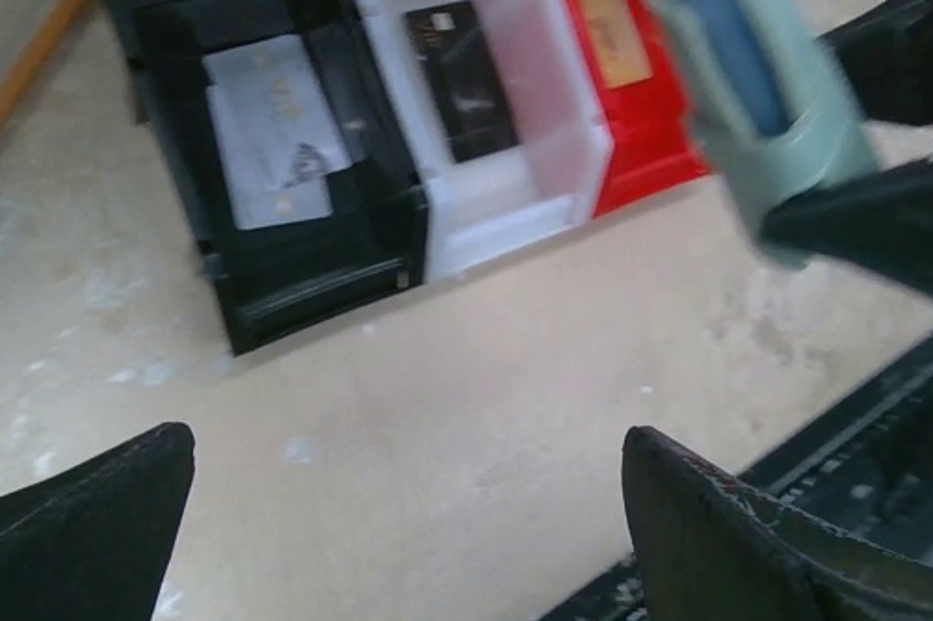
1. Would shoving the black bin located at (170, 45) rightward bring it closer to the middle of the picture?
yes
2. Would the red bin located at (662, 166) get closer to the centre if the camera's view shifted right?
yes
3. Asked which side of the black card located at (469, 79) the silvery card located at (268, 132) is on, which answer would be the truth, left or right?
left
